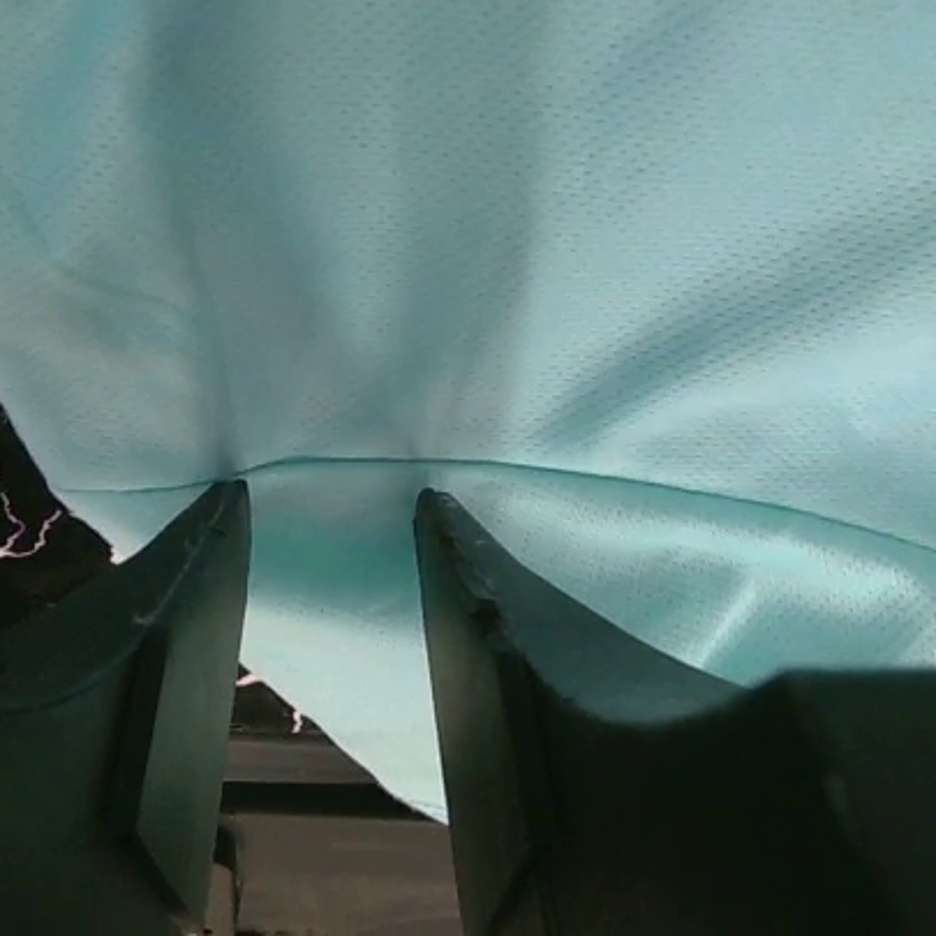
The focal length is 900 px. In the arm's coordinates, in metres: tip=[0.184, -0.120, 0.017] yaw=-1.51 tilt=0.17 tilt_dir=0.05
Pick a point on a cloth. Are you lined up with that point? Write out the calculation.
Cloth: at (525, 174)
Spot straight below the gripper: (332, 486)
Error right in the image ≈ 0.025 m
Error up in the image ≈ 0.057 m
Image right, in the arm's axes = (cos(yaw), sin(yaw)) = (cos(-1.51), sin(-1.51)) = (0.061, -0.998)
Image up, in the arm's axes = (-sin(yaw), cos(yaw)) = (0.998, 0.061)
Move = error right × image right + error up × image up = 0.025 × (0.061, -0.998) + 0.057 × (0.998, 0.061) = (0.058, -0.021) m
Goal = tip + move = (0.184, -0.120) + (0.058, -0.021) = (0.242, -0.141) m
Length of the move = √(0.058² + (-0.021)²) = 0.062 m
Lined up (within 0.02 m)? 0.062 ≥ 0.02, so no
